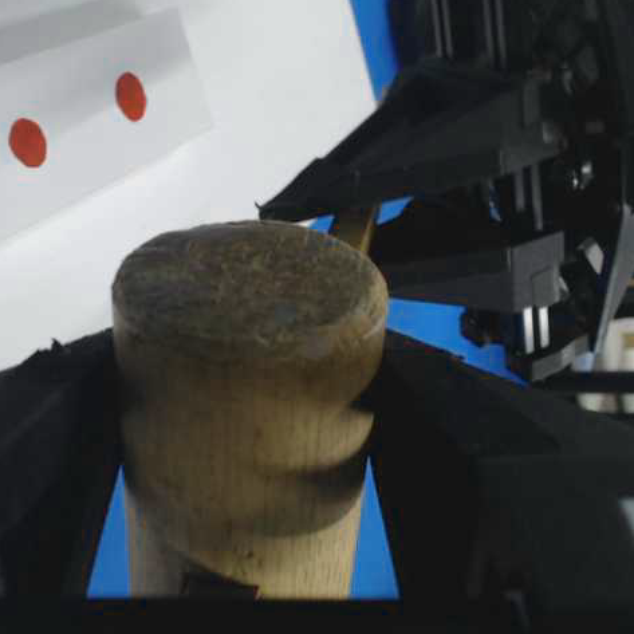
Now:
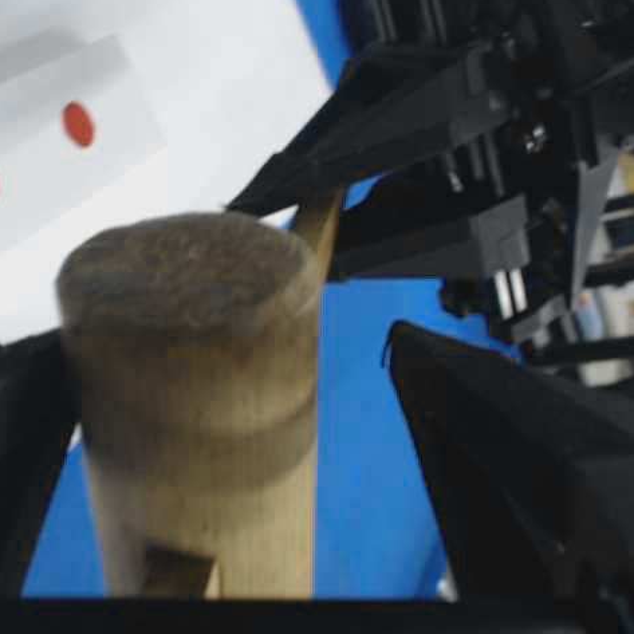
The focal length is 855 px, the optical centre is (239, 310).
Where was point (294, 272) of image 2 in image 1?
moved
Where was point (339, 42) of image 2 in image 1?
[386, 44]
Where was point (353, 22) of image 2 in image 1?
[401, 26]
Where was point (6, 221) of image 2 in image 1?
[50, 188]
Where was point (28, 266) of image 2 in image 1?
[64, 235]
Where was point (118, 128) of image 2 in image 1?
[169, 105]
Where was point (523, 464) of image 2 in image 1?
on the gripper
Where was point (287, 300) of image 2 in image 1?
moved
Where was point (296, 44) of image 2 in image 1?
[346, 42]
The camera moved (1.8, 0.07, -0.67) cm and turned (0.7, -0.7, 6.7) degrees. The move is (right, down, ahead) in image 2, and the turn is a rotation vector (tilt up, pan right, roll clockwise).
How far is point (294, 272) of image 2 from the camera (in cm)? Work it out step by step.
Match in image 1: it moved, so can't triangulate
Depth ≈ 12.7 cm
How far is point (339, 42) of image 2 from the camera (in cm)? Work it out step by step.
Match in image 1: (386, 44)
Lens distortion: small
Corrected for the turn = (386, 44) rotated by (-0.7, 0.7, -6.7) degrees = (365, 39)
Disparity in x = 365 - 339 = 26 px
Pixels from centre = 365 - 239 = 126 px
Depth = (focal length * move right - pixels from centre * move ahead) / disparity = (855 * 1.8 - 126 * (-0.67)) / 26 = (1539 - (-84.42)) / 26 = 1623.42 / 26 = 62.4 cm
